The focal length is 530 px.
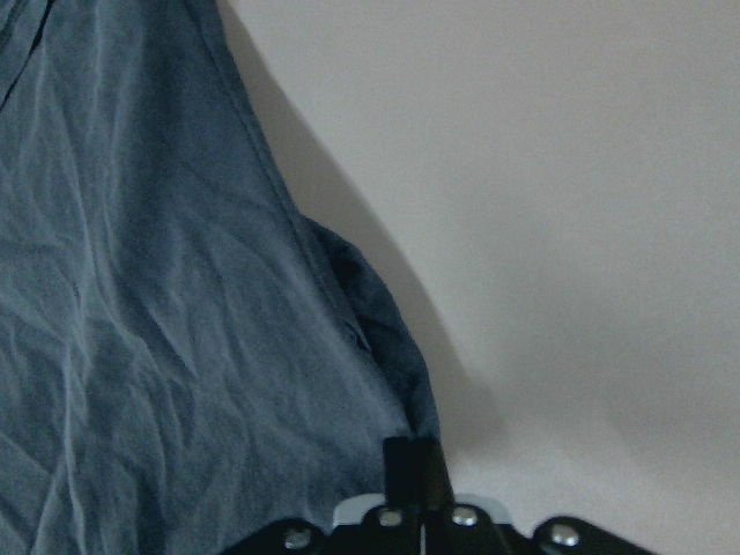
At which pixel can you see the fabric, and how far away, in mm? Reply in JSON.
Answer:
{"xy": [175, 289], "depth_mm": 206}

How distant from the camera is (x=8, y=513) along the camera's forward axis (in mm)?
242

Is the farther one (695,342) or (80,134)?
(80,134)

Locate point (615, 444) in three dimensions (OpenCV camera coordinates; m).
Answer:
(0.074, 0.051, 0.162)

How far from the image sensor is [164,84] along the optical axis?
212 millimetres

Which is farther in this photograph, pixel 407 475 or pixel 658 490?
pixel 658 490

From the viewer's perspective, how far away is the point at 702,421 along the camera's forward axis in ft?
0.500

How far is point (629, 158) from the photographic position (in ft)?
0.521

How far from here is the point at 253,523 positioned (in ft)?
0.653

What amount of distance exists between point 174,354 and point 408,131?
0.402 ft

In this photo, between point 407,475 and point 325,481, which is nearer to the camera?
point 407,475

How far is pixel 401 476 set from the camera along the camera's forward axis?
0.128 metres

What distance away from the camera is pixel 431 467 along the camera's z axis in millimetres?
132

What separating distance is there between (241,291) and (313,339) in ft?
0.110

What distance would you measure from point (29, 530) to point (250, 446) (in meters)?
0.125

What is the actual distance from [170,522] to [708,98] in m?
0.235

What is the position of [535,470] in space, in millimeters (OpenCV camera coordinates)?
(53, 63, 172)

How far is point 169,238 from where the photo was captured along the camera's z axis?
208 millimetres
